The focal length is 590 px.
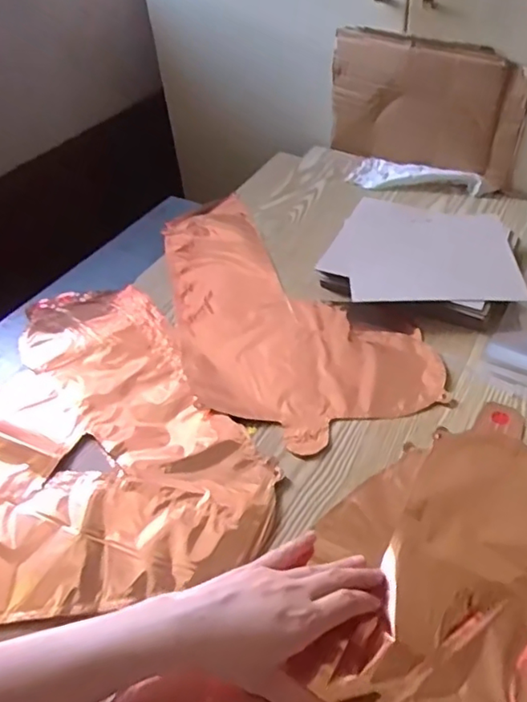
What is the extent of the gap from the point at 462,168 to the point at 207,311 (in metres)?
0.453

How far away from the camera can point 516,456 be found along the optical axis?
507 mm

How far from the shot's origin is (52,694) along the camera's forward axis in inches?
13.53

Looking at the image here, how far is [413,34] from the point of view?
0.775m

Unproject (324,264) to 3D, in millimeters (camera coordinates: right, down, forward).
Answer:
(79, -111, 752)

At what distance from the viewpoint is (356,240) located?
767 millimetres

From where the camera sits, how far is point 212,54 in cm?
121.4

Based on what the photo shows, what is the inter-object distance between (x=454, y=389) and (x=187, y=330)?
0.296 metres

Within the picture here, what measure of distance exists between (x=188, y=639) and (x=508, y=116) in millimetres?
737

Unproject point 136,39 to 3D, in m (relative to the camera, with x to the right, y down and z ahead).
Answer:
(-0.296, -0.733, 1.389)

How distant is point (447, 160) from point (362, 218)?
206mm

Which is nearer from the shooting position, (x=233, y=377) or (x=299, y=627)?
(x=299, y=627)

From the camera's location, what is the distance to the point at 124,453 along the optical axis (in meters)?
0.540

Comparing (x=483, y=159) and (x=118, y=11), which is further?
(x=118, y=11)

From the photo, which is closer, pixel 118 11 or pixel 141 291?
pixel 141 291

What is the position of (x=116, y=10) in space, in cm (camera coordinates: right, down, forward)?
(-31.8, -74.4, 128.9)

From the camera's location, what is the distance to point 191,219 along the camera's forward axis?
83.5 centimetres

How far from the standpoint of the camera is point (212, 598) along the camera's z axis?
388 millimetres

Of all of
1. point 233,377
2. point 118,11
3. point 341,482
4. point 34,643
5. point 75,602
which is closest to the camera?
point 34,643

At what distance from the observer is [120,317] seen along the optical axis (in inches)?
26.78

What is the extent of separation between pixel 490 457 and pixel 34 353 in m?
0.482

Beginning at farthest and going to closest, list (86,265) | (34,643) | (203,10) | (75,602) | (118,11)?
(118,11) → (203,10) → (86,265) → (75,602) → (34,643)

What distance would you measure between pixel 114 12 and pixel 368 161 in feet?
2.519
